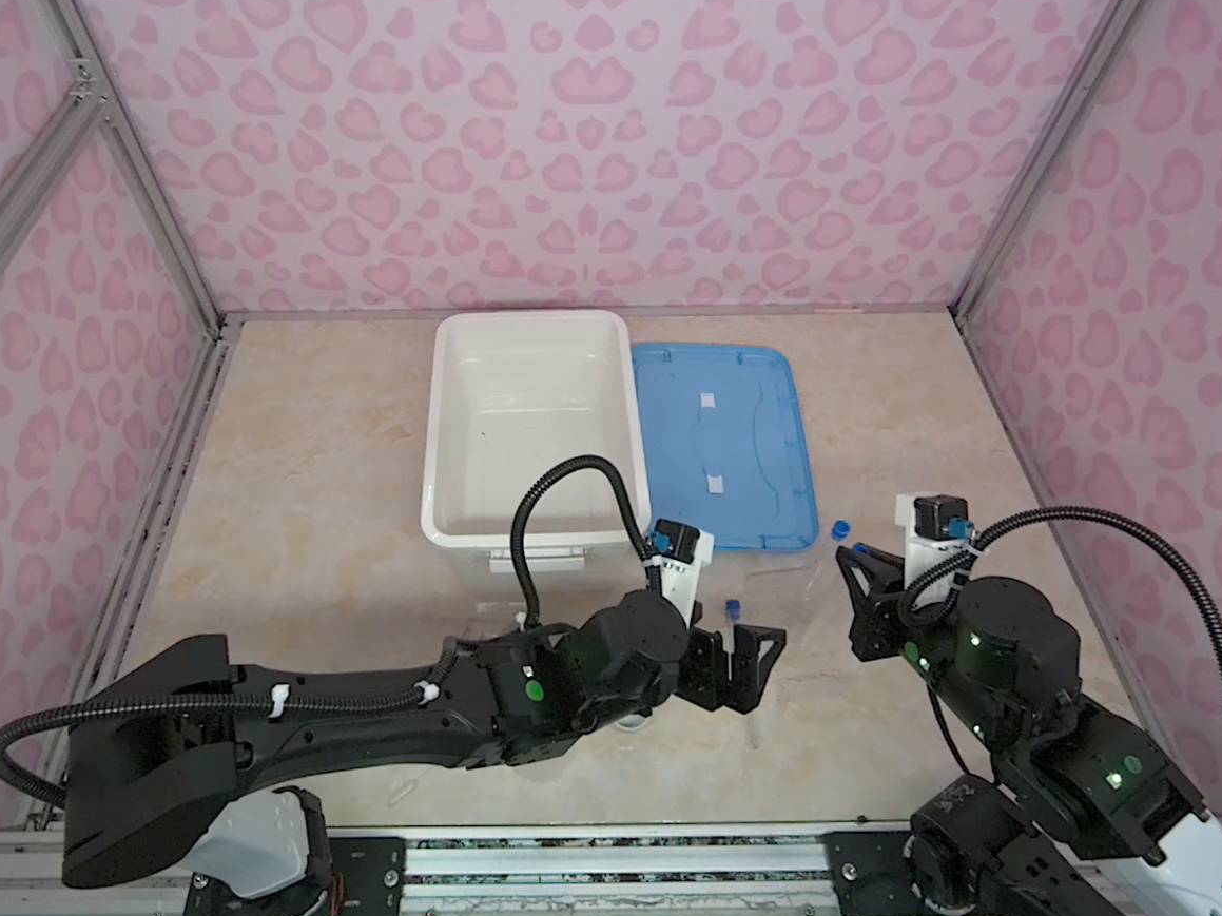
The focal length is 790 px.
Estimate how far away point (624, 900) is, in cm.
73.9
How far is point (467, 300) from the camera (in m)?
1.253
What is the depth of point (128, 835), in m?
0.407
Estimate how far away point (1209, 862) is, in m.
0.476
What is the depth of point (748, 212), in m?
1.129
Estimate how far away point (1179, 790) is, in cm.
49.7
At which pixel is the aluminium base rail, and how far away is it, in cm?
(696, 898), 73.8 cm
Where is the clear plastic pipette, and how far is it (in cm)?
(393, 800), 80.3 cm
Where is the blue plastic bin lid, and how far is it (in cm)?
(724, 454), 106.3 cm
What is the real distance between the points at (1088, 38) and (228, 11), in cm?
100.9
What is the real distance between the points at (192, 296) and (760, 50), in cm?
88.0
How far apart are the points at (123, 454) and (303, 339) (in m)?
0.296
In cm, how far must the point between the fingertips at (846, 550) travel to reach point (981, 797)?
22.4
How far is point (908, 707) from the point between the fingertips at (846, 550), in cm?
25.5
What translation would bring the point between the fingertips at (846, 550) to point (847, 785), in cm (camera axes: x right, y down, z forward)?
2.7, 25.5, 6.9
